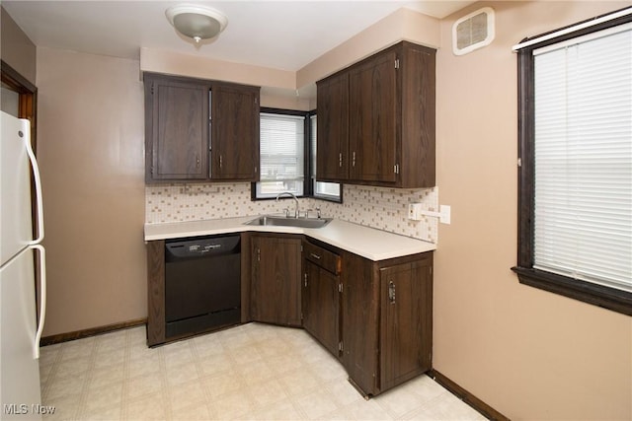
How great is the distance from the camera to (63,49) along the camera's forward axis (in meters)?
2.77

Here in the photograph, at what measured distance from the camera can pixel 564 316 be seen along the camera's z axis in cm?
162

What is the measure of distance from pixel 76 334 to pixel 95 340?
0.65ft

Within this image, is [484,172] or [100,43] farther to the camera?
[100,43]

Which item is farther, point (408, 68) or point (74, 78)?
point (74, 78)

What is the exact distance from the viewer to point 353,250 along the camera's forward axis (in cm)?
220

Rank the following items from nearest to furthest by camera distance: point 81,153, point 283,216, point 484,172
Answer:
point 484,172 < point 81,153 < point 283,216

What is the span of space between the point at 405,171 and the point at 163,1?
180 cm

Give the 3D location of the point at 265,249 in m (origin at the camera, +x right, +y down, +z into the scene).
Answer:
(-0.46, 0.36, 3.04)

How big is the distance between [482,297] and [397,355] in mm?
644

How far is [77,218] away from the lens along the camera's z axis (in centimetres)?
290

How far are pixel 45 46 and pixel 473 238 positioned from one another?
11.6 ft

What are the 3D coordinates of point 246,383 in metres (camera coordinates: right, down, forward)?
(-0.48, 1.18, 2.29)

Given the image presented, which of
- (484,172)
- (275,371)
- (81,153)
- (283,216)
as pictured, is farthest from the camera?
(283,216)

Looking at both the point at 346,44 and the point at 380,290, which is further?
the point at 346,44

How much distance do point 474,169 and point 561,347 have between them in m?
1.02

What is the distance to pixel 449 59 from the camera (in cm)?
214

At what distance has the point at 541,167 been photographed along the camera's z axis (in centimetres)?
171

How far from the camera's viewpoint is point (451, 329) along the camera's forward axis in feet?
7.19

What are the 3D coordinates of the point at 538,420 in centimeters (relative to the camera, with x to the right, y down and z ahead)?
(116, 109, 174)

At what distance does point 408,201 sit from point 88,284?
9.33 ft

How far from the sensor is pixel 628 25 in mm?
1372

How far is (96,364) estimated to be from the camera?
2518mm
